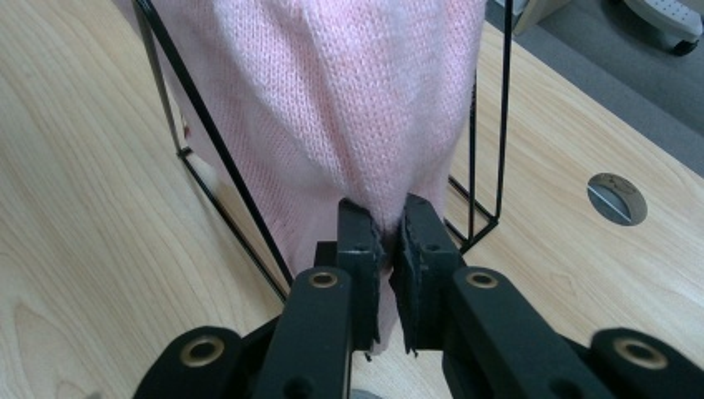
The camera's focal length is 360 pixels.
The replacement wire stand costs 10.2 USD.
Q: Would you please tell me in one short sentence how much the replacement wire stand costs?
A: The replacement wire stand costs 10.2 USD.
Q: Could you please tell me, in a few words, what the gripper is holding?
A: A pink knitted fabric item
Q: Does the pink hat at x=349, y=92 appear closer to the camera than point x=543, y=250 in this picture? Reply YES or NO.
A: YES
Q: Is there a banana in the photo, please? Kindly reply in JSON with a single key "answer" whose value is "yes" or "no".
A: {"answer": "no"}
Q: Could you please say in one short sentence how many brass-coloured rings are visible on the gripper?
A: There are four brass-coloured rings visible on the gripper.
